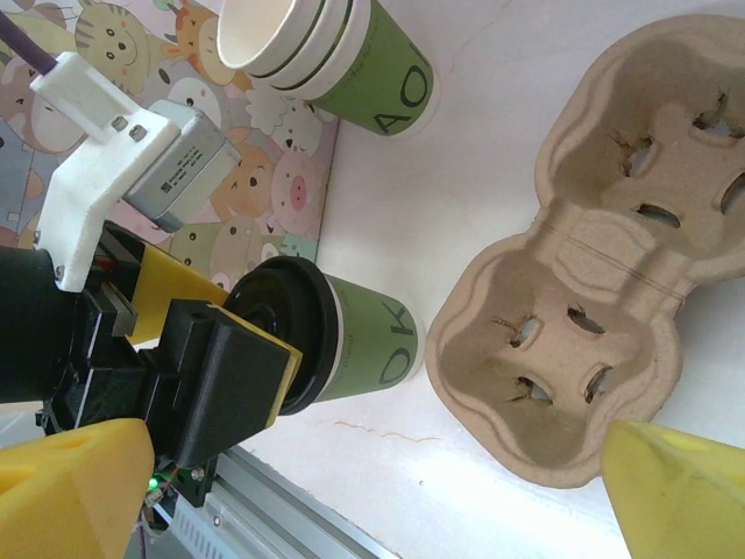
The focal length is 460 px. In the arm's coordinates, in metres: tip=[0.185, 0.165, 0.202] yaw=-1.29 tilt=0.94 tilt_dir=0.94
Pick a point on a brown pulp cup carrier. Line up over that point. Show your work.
Brown pulp cup carrier: at (552, 344)
Where the gripper would land: (586, 411)
Gap right in the picture: about -0.024 m
Gap up in the picture: about 0.033 m
Picture right, in the arm's axes = (cos(yaw), sin(yaw)) = (cos(-1.29), sin(-1.29)) = (0.277, -0.961)
Picture up, in the arm's axes = (-sin(yaw), cos(yaw)) = (0.961, 0.277)
Move = gap right * picture right + gap up * picture up = -0.024 * (0.277, -0.961) + 0.033 * (0.961, 0.277) = (0.025, 0.032) m
Goal = tip + move = (0.185, 0.165) + (0.025, 0.032) = (0.210, 0.197) m
Distance to move = sqrt(0.025^2 + 0.032^2) = 0.041 m
Lined up before moving (within 0.02 m)? 0.041 >= 0.02, so no
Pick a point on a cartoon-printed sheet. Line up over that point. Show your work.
Cartoon-printed sheet: at (154, 47)
Where the gripper would land: (586, 411)
Gap right in the picture: about -0.200 m
Gap up in the picture: about 0.216 m
Picture right, in the arm's axes = (cos(yaw), sin(yaw)) = (cos(-1.29), sin(-1.29)) = (0.277, -0.961)
Picture up, in the arm's axes = (-sin(yaw), cos(yaw)) = (0.961, 0.277)
Move = gap right * picture right + gap up * picture up = -0.200 * (0.277, -0.961) + 0.216 * (0.961, 0.277) = (0.152, 0.252) m
Goal = tip + move = (0.185, 0.165) + (0.152, 0.252) = (0.337, 0.417) m
Distance to move = sqrt(0.152^2 + 0.252^2) = 0.294 m
Lined up before moving (within 0.02 m)? 0.294 >= 0.02, so no
